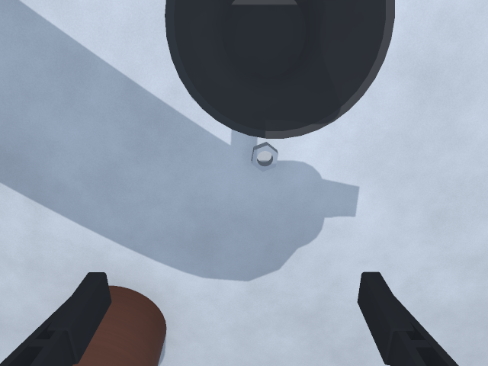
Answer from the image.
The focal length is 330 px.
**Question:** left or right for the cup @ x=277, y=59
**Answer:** right

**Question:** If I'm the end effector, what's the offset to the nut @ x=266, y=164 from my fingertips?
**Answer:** right: 1.7 cm, up: 0.6 cm and forward: 11.7 cm

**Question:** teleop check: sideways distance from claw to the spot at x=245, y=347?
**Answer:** right: 0.3 cm

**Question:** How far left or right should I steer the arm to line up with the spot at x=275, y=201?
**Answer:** right: 2.5 cm

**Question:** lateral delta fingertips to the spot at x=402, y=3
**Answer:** right: 9.3 cm

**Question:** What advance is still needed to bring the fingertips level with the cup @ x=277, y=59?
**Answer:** approx. 11.6 cm

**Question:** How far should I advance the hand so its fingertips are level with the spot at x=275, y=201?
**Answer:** approx. 12.3 cm

